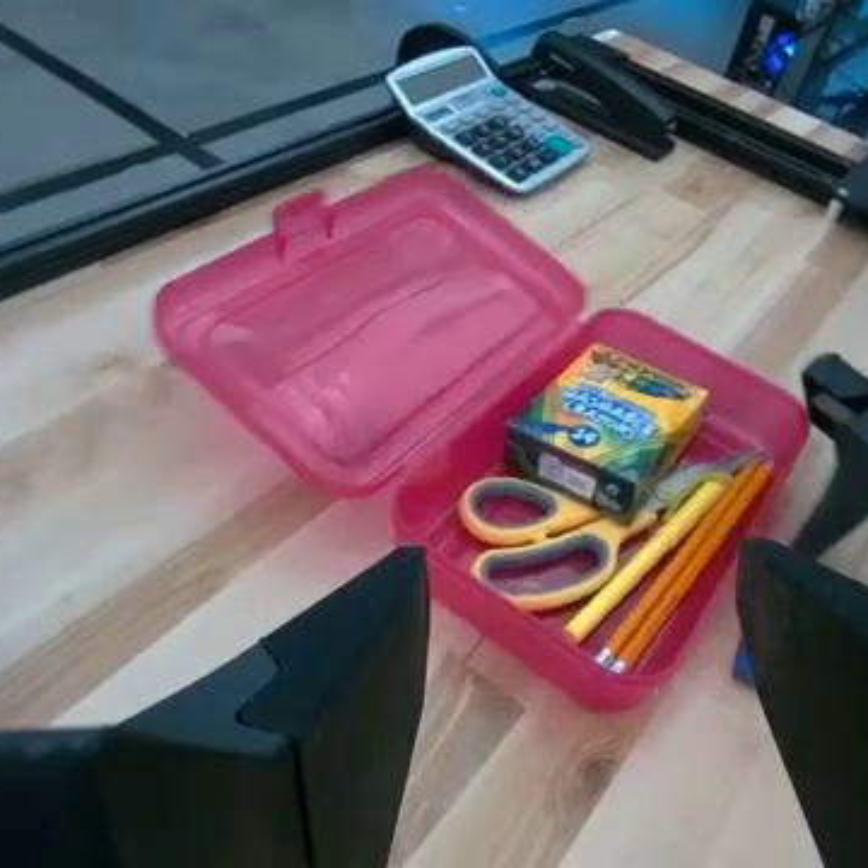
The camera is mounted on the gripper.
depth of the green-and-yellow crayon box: 38.8 cm
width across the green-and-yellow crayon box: 7.7 cm
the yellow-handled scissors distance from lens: 37.9 cm
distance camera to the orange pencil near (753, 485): 42.1 cm
